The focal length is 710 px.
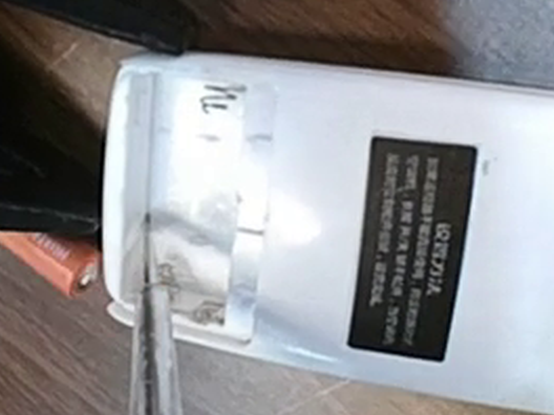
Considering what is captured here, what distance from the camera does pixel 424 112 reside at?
0.358 ft

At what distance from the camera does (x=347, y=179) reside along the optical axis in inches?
4.50

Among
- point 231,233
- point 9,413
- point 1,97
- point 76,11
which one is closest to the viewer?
point 76,11

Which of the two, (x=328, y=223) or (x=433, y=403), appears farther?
(x=433, y=403)

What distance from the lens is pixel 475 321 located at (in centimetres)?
11.2

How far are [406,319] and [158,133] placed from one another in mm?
55

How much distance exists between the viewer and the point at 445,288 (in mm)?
113

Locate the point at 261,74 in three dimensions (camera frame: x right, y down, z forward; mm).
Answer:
(-3, -22, 118)

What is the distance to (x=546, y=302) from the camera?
10.8cm

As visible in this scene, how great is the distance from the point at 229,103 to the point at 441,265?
0.045 m

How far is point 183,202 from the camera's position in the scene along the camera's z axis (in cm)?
12.9

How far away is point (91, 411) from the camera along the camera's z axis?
0.533ft

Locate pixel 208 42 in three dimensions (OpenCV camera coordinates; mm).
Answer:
(-13, -31, 132)

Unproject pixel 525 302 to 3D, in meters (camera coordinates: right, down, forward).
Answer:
(0.040, 0.016, 0.109)

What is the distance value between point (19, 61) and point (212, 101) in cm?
5.0

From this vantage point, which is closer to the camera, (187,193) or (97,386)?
(187,193)

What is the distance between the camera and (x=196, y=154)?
0.413 ft

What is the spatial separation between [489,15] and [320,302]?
57 millimetres

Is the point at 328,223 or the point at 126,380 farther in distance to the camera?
the point at 126,380

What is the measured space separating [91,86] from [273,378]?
7.2cm

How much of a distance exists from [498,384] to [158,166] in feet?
0.236

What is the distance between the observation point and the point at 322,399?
0.147 m

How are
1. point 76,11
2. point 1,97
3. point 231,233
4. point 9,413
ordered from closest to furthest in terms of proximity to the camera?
point 76,11 < point 231,233 < point 1,97 < point 9,413
